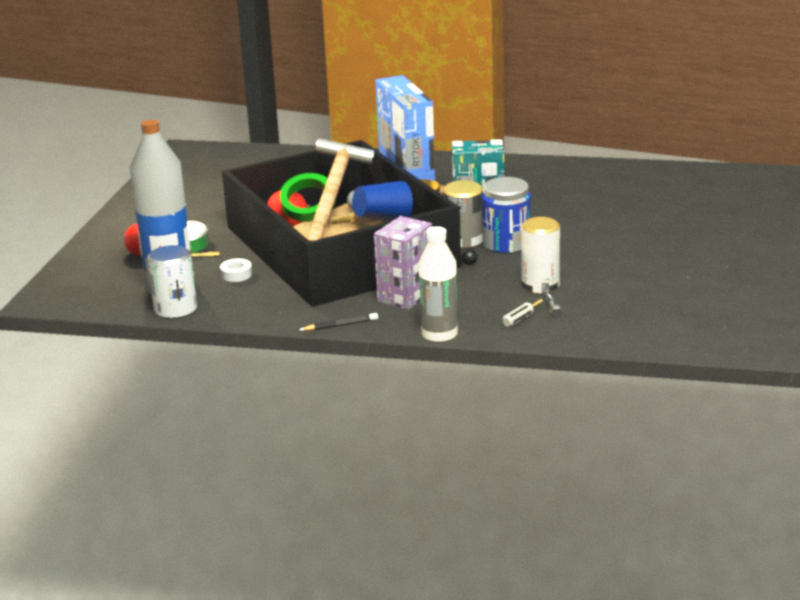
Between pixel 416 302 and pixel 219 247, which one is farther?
pixel 219 247

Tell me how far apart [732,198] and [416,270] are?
2.456 feet

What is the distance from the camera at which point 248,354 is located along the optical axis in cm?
423.3

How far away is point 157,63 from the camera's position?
6261 millimetres

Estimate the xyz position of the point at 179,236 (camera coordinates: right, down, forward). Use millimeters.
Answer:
(-388, -112, 2565)

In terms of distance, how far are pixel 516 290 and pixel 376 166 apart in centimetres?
45.9

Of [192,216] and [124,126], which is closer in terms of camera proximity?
[192,216]

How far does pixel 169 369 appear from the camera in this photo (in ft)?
13.69

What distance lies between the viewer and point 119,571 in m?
3.34

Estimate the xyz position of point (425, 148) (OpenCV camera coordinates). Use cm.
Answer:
(5.0, -29.4, 283.2)

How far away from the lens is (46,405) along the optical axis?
4.02 m

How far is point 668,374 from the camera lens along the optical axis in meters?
2.33

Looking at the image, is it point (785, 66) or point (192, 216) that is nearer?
point (192, 216)

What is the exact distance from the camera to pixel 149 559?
3.38m

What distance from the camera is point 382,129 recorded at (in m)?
2.94

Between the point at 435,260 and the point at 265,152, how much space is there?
96.6 centimetres

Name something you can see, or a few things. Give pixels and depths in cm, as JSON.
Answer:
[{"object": "pencil", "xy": [342, 322], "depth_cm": 246.8}]

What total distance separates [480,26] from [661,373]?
236.1 centimetres
